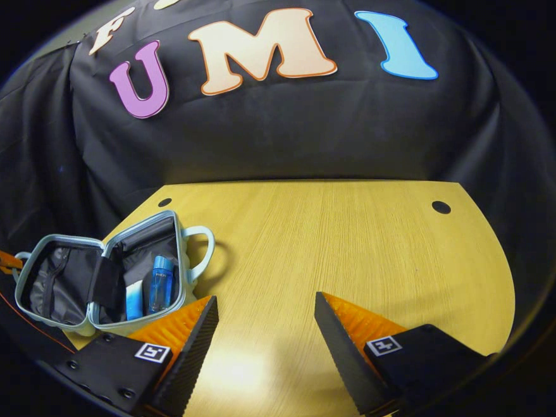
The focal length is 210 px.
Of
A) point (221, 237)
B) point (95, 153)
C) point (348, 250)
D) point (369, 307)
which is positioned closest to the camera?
point (369, 307)

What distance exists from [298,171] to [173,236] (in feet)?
1.405

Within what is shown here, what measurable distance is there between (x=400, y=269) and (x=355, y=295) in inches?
4.41

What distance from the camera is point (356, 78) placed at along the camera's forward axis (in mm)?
400

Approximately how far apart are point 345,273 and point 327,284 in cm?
4.3

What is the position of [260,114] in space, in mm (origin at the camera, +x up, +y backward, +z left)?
(298, -516, 43)

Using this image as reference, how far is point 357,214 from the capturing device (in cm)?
48.7

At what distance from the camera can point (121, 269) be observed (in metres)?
0.373

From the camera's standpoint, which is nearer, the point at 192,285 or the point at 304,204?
the point at 192,285

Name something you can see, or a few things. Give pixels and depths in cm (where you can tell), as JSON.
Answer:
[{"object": "pale blue suitcase", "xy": [102, 324]}, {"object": "wooden table", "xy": [333, 245], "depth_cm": 41.2}, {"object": "blue bottle", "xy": [160, 283], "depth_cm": 32.5}]

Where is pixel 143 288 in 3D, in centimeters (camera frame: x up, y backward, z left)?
(-19.5, -33.7, 28.7)

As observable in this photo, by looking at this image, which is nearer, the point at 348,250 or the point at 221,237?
the point at 348,250

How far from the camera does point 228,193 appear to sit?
648mm

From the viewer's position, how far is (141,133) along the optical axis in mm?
580

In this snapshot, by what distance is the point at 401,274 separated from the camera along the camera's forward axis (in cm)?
31.4

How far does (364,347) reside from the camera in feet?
0.233

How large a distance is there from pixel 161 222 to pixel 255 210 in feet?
0.825

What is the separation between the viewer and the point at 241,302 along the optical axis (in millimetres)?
320
